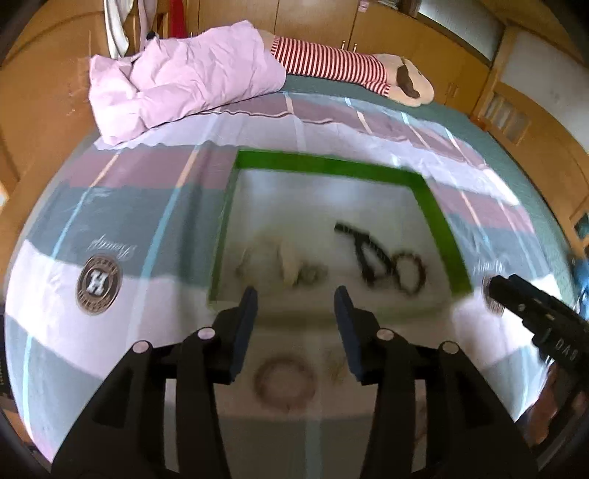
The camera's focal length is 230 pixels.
How far is the surface at (364, 219) from where the picture was taken?
a) 13.8 cm b) 32.5 cm c) 21.2 cm
b)

What distance is the surface at (254, 234) from the camera at?
a) 39.8 cm b) 28.3 cm
b)

Distance from the surface at (254, 234) to the surface at (395, 214)?
a) 22.5 cm b) 13.6 cm c) 8.2 cm d) 4.9 cm
a)

Distance from camera to the surface at (387, 126) minus distance to the surface at (328, 290): what is it?
a) 30.8 cm b) 54.7 cm
a)

From the camera's point of view, is the surface at (395, 214) or the surface at (313, 403) farther away?
a) the surface at (395, 214) b) the surface at (313, 403)
a)

distance camera the surface at (354, 245)
a) 86.3 cm b) 17.2 cm c) 29.4 cm d) 50.4 cm
c)

